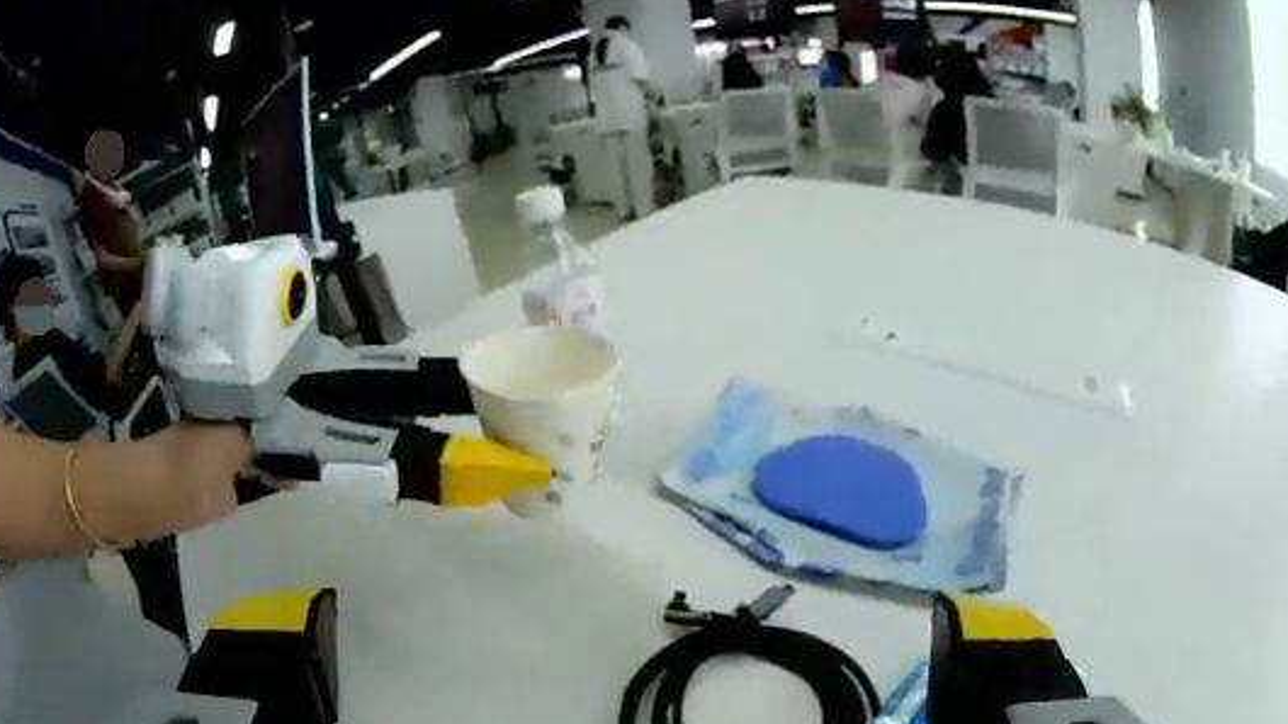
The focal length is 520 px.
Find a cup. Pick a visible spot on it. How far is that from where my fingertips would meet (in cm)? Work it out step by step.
Where the fingertips would meet: pixel (664, 582), depth ≈ 12.8 cm
Cup: pixel (552, 370), depth ≈ 25.3 cm
Ahead = object depth - fingertip depth = 25.3 - 12.8 = 12.5 cm
Right of the fingertips ≈ -4.5 cm
Down from the fingertips ≈ -5.6 cm
Straight-line distance = √(ahead² + right² + down²) = √(12.5² + (-4.5)² + (-5.6)²) = 14.4 cm
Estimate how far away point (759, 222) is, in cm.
76.8
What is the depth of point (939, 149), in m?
1.858
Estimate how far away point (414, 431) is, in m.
0.205
